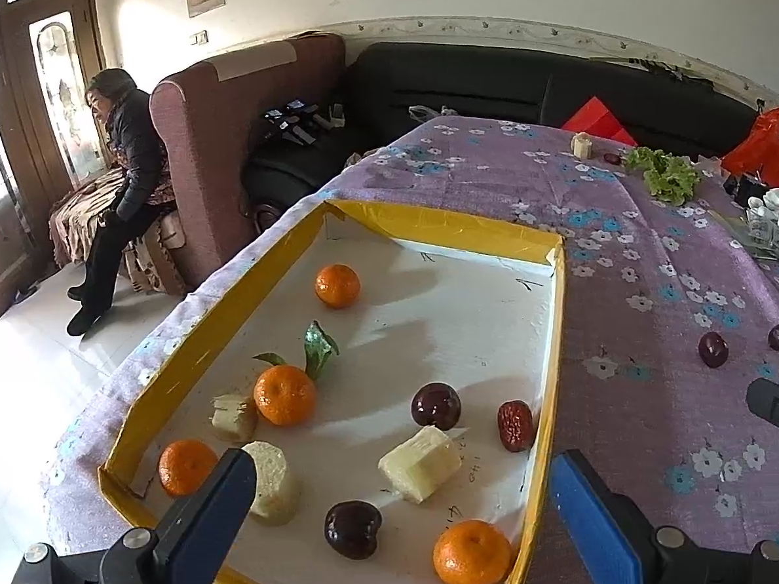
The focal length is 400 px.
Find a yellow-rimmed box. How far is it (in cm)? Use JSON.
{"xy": [458, 303], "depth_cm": 31.3}
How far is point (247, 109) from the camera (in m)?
1.161
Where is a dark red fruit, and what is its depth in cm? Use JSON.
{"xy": [437, 404], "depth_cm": 22.4}
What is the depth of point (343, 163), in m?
1.304
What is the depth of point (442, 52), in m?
1.304
